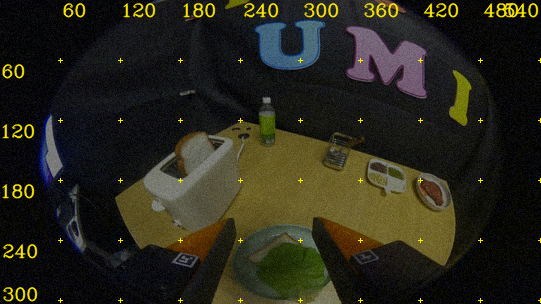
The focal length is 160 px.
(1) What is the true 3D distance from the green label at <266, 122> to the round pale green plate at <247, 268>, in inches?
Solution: 20.8 inches
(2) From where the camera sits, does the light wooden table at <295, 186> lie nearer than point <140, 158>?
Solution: yes
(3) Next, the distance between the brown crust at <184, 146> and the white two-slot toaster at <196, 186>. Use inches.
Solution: 3.5 inches
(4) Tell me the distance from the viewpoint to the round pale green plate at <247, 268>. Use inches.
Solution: 8.5 inches
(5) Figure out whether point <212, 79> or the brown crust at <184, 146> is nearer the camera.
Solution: the brown crust at <184, 146>
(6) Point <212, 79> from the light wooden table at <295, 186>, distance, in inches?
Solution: 34.8 inches
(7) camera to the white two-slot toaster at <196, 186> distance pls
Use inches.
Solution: 9.9 inches
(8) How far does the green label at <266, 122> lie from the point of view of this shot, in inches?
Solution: 23.0 inches
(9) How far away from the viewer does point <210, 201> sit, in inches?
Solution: 11.5 inches
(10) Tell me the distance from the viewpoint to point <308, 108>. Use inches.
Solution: 26.8 inches
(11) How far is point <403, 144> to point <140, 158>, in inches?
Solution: 53.8 inches
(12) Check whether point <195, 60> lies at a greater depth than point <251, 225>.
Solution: yes
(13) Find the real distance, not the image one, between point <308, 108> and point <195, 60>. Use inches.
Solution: 31.5 inches
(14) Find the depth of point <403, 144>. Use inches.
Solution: 20.2 inches
